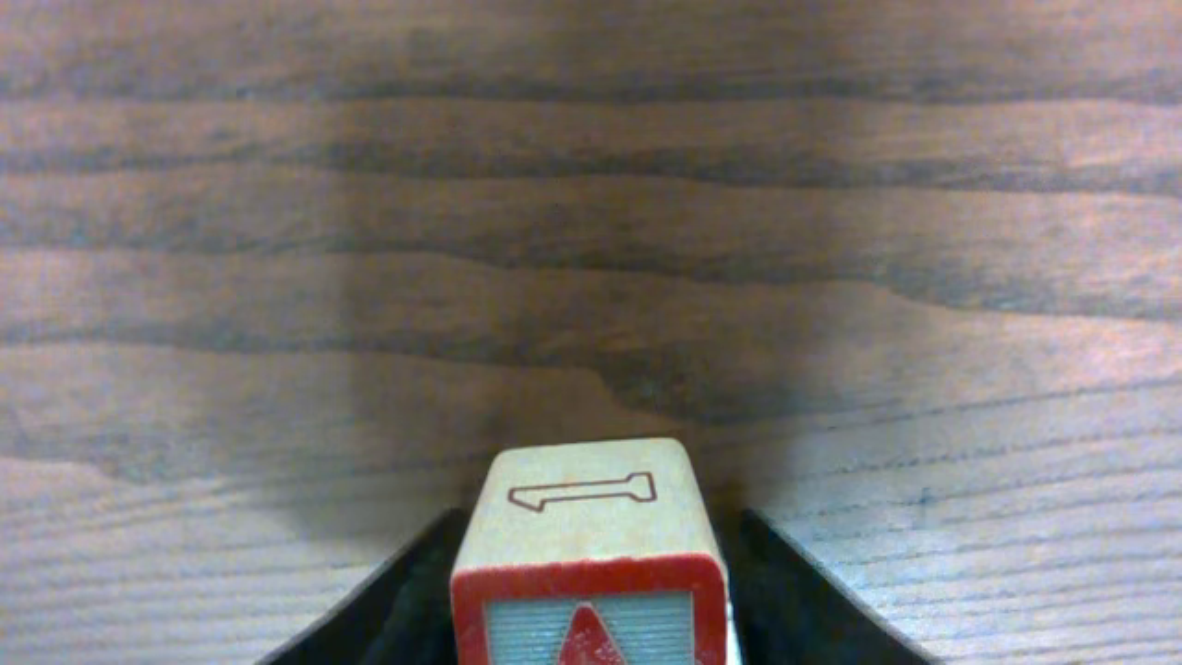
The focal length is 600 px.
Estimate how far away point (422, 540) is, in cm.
8.1
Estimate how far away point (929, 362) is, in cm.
8.8
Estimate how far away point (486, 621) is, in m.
0.065
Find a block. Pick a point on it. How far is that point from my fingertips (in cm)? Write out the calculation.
Where the fingertips would meet: pixel (589, 545), depth ≈ 9.5 cm
Block: pixel (588, 573), depth ≈ 6.4 cm
Ahead = object depth − fingertip depth = 6.4 − 9.5 = -3.1 cm
Right of the fingertips ≈ 0.0 cm
Down from the fingertips ≈ -0.8 cm
Straight-line distance = √(ahead² + right² + down²) = √((-3.1)² + 0.0² + (-0.8)²) = 3.2 cm
